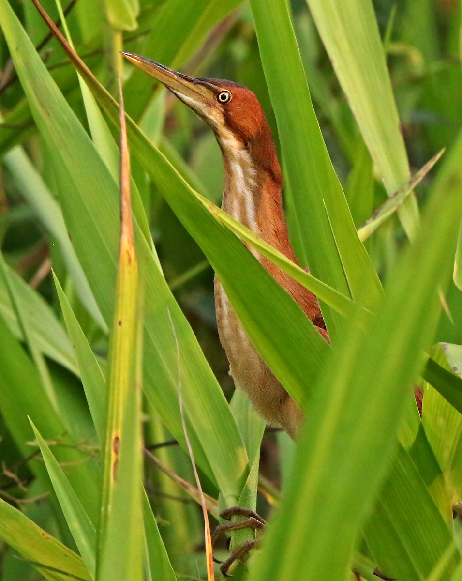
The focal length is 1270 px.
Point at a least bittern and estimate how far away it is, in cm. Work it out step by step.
Location: (264, 223)
Edge pixels: (223, 80), (254, 543)
Span in the image = √((254 - 223)² + (543 - 80)²) = 464 px
Real span ≈ 25.0 cm
Distance = focal length · real span / span in the image = 1270 · 25.0 / 464 = 68.4 cm
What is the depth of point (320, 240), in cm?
51.6
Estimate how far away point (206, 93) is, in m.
0.680
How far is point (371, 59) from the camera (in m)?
0.619
